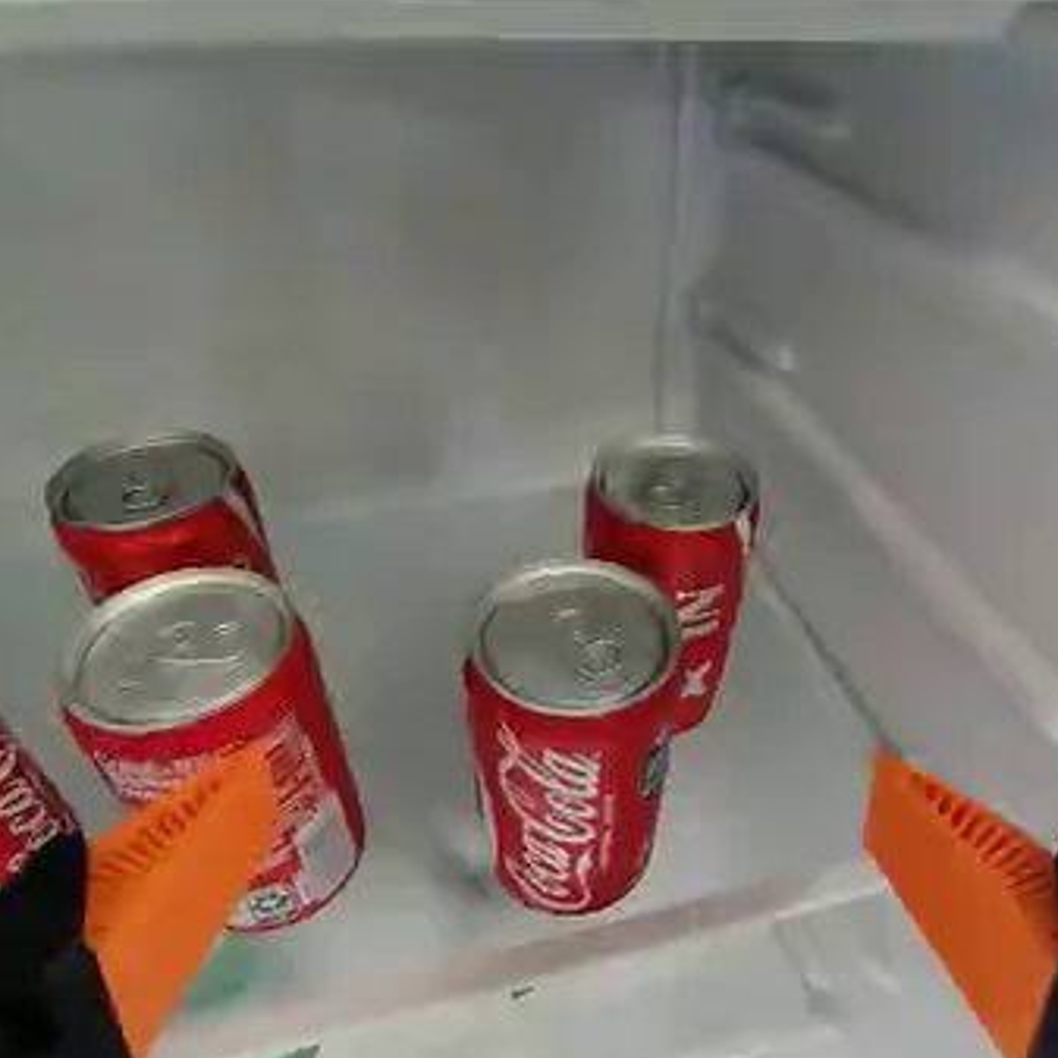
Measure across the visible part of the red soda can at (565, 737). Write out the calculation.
Actual span ≈ 4.9 cm
Edge pixels: (472, 737), (667, 737)
Span in pixels = 667 − 472 = 195 px
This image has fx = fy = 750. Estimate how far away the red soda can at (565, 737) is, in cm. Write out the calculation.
Distance from the camera = focal length × actual span ÷ span in pixels = 750 × 4.9 ÷ 195 = 18.8 cm
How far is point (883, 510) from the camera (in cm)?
26.5
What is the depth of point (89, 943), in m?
0.117
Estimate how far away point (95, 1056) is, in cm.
11.2
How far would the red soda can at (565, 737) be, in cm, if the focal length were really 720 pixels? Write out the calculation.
Distance from the camera = focal length × actual span ÷ span in pixels = 720 × 4.9 ÷ 195 = 18.1 cm
